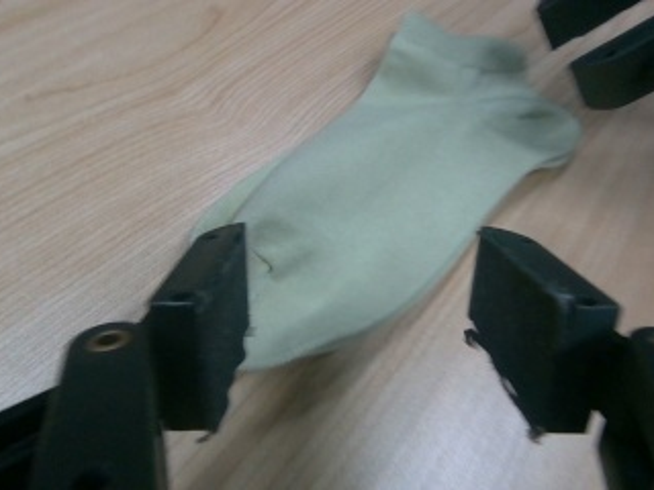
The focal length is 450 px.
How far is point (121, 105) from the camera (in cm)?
18.0
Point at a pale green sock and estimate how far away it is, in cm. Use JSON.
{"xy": [364, 211], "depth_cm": 16.7}
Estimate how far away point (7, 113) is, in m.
0.169
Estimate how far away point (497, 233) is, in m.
0.095
